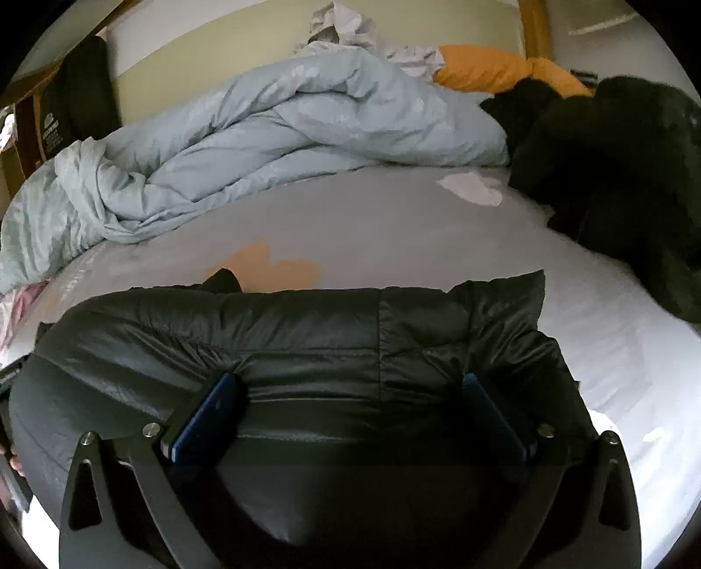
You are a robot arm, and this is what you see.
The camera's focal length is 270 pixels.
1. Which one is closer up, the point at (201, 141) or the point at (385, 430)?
The point at (385, 430)
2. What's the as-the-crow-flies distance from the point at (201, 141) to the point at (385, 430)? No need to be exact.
Roughly 54 centimeters
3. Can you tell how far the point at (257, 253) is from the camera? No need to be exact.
Roughly 28 centimeters
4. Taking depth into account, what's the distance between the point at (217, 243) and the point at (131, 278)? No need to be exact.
Roughly 16 centimeters
